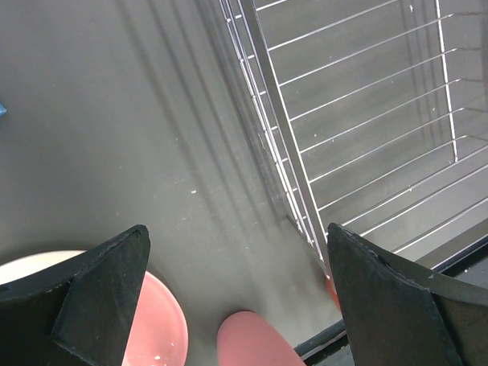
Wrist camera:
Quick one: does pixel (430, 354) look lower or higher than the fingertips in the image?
Lower.
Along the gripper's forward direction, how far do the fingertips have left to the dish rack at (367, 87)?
20.0 centimeters.
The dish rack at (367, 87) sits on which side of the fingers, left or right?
Right.
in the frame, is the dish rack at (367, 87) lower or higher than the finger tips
Higher.
